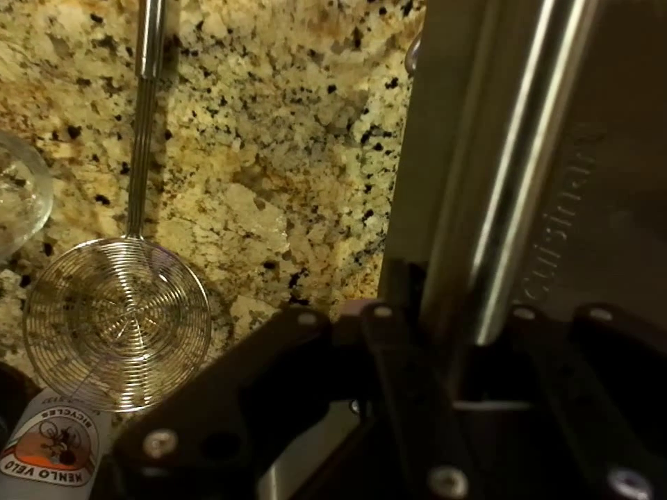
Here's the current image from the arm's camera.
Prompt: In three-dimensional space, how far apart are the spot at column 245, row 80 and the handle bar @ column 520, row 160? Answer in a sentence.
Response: The spot at column 245, row 80 and the handle bar @ column 520, row 160 sit about 307 millimeters from each other.

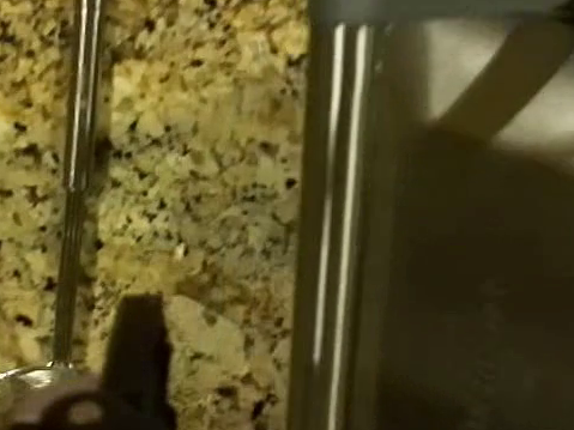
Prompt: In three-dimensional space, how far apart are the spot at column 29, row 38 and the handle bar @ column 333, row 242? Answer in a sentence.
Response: The spot at column 29, row 38 and the handle bar @ column 333, row 242 sit about 328 millimeters from each other.

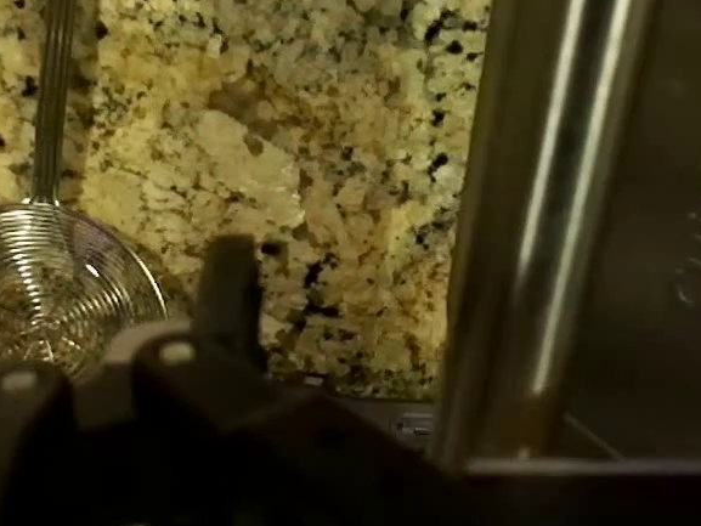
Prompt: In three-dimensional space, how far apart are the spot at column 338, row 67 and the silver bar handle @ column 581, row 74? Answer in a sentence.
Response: The spot at column 338, row 67 and the silver bar handle @ column 581, row 74 sit about 311 millimeters from each other.

